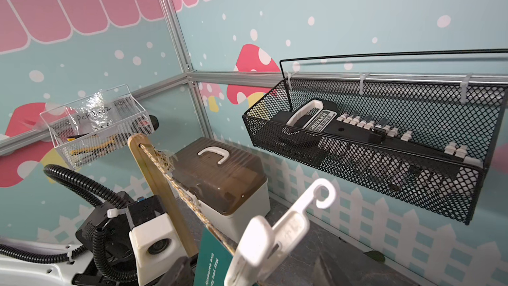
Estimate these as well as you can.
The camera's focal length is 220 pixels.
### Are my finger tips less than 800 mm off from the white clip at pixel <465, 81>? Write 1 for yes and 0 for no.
1

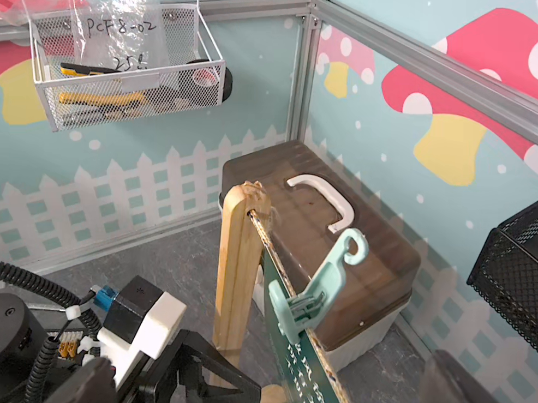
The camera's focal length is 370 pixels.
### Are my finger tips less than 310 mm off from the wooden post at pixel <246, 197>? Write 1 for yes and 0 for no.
1

